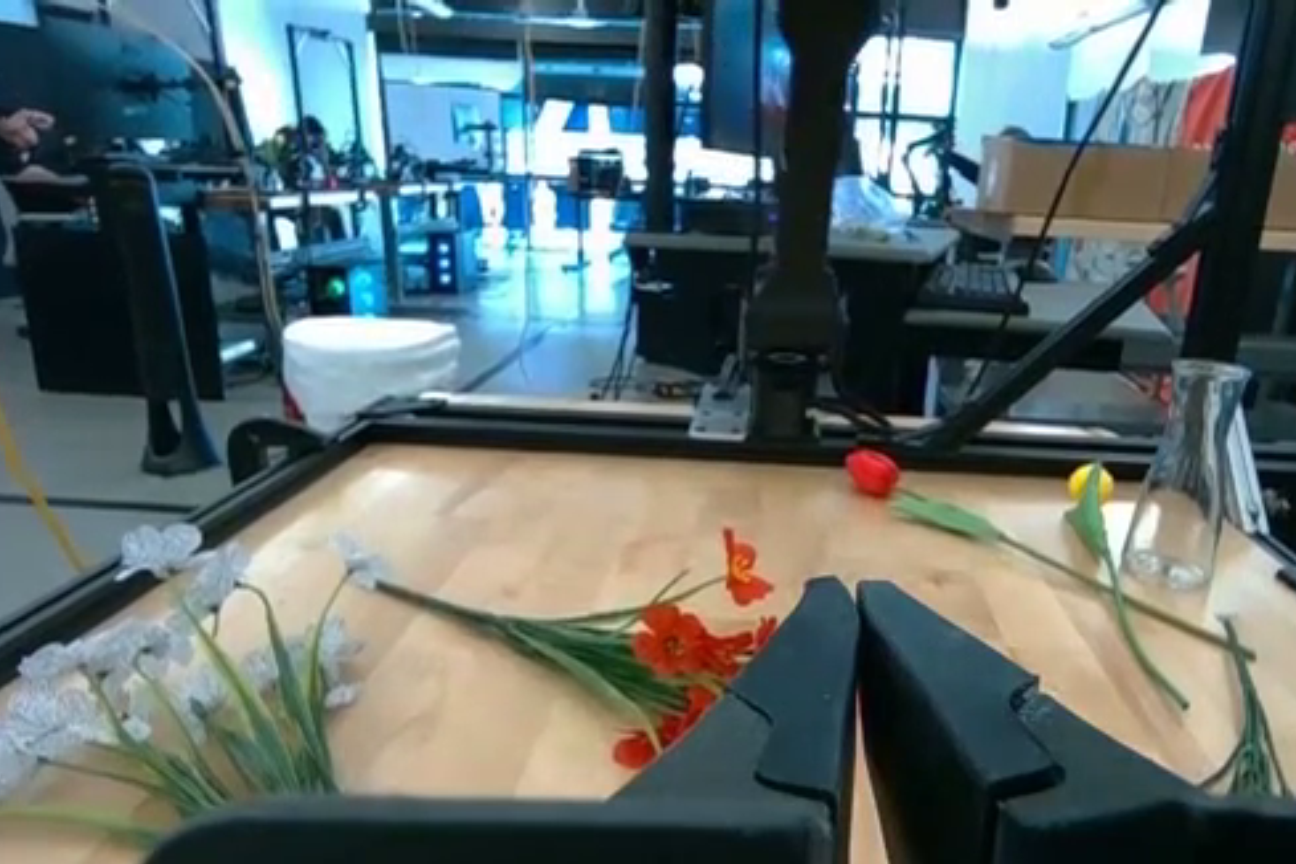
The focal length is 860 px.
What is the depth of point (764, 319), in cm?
70.3
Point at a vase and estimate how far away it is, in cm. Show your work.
Location: (1183, 491)
Opposite edges: (1153, 464), (1227, 482)
Size in pixels = √((1227 - 1153)² + (482 - 464)²) = 76 px
Physical size ≈ 4.8 cm
Depth = focal length · physical size / size in pixels = 860 · 4.8 / 76 = 54.3 cm
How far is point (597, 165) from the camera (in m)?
4.457
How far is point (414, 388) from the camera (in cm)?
220.9
